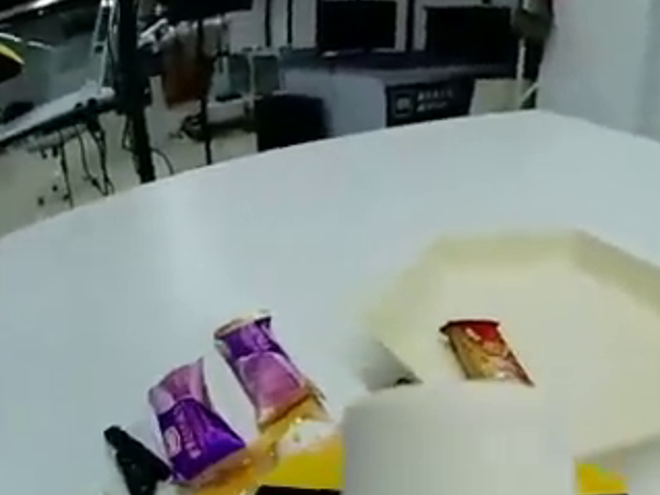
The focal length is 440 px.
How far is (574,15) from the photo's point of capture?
1919 millimetres

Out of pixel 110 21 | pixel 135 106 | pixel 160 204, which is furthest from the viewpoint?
pixel 135 106

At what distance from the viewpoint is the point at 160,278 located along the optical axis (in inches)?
14.20

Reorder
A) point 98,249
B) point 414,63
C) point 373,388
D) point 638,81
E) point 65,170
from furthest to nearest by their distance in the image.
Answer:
point 65,170, point 414,63, point 638,81, point 98,249, point 373,388

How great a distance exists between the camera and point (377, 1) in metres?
2.69

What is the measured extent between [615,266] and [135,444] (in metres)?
0.33

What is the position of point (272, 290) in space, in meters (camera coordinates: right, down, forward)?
(-0.044, 0.032, 0.328)

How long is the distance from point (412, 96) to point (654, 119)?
141.1 cm

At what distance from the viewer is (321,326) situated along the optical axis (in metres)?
0.28

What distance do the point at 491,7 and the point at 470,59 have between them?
0.98 meters

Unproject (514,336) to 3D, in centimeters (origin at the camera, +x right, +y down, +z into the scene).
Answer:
(11.2, 5.6, 24.8)

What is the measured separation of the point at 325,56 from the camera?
111.48 inches

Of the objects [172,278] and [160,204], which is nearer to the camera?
[172,278]

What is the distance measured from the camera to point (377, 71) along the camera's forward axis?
2.06 meters

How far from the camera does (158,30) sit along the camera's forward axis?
13.274ft

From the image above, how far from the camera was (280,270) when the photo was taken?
1.164ft

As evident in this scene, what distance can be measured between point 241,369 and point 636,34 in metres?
2.43

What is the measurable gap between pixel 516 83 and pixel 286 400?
8.434ft

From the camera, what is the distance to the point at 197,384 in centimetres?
22.6

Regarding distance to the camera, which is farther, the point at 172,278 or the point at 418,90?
the point at 418,90

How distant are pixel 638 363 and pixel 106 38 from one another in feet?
2.74

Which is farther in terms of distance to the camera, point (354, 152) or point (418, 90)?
point (418, 90)

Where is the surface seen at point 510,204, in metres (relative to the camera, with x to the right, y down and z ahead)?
(0.191, -0.047, 0.438)
